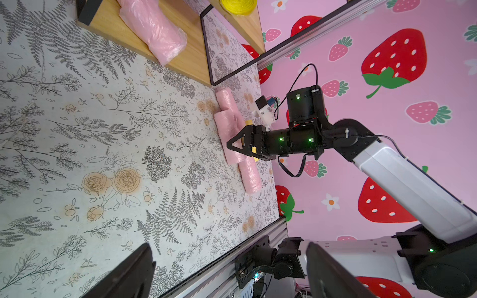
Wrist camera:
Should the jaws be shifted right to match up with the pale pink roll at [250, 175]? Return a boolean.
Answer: true
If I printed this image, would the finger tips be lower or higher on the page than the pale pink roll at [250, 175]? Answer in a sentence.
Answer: In the image, the finger tips appear lower than the pale pink roll at [250, 175].
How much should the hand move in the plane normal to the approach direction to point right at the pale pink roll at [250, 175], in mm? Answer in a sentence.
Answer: Go 55 mm right and 195 mm down.
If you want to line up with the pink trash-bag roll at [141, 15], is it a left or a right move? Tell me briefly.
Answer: Confirmed: left.
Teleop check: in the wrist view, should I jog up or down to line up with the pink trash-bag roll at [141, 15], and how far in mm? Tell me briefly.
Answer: Just 156 mm up.
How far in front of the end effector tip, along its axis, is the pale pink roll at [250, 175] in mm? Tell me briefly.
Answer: Close to 365 mm.
